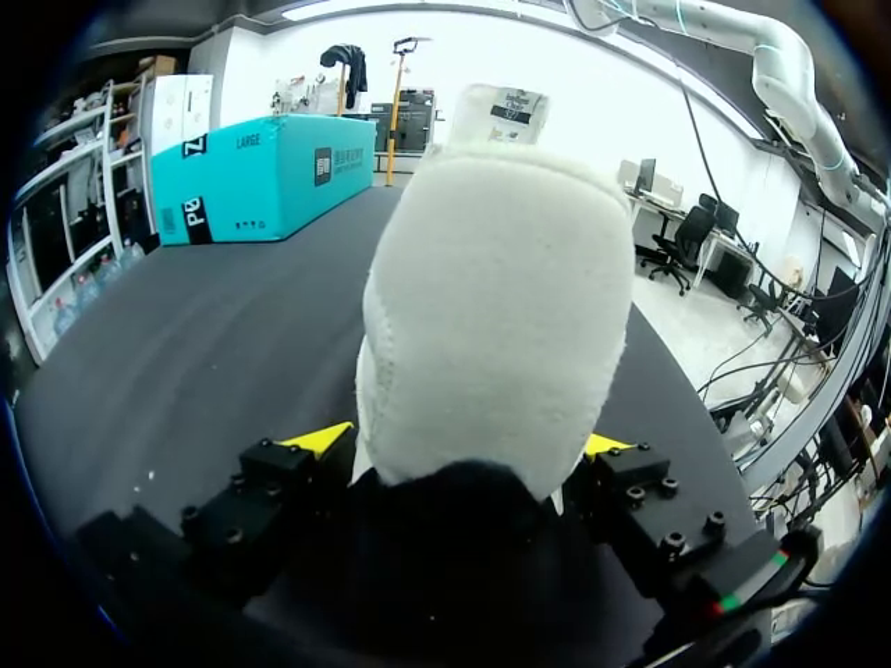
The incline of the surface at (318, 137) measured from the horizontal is 89 deg.
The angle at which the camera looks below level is 38 deg.
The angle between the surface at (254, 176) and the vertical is 2 deg.
